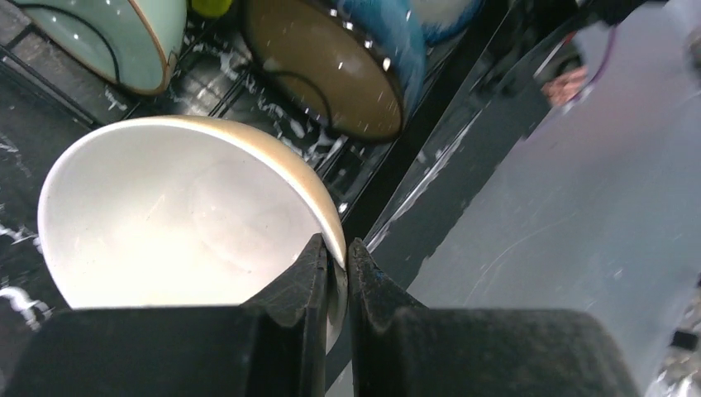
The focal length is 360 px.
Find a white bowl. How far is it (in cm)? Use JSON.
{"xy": [186, 206], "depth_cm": 16.2}
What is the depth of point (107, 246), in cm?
14.9
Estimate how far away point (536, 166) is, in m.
0.393
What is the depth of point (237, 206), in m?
0.161
